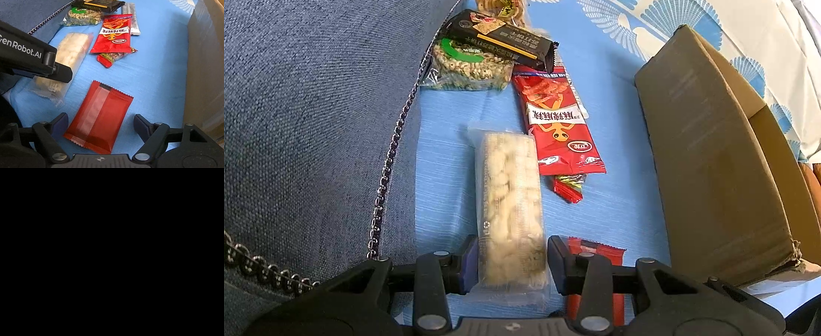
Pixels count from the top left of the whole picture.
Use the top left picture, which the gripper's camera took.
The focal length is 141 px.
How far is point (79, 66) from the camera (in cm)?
19.0
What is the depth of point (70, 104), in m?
0.17
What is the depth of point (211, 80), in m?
0.11
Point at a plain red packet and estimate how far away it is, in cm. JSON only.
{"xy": [100, 116], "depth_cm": 15.4}
